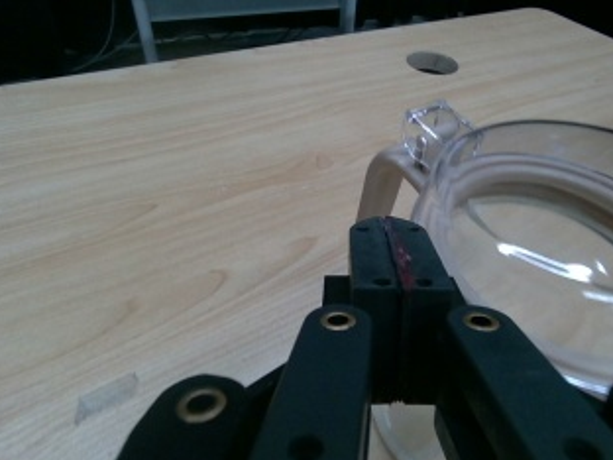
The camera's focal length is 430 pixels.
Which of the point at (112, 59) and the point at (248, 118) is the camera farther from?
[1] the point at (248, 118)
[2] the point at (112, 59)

[2] the point at (112, 59)

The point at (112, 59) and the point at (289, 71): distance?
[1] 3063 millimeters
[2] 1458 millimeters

[2] 1458 millimeters

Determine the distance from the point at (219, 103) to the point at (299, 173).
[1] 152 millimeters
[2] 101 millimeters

[2] 101 millimeters

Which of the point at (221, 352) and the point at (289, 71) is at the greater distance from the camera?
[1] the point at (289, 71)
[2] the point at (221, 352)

[1] the point at (289, 71)

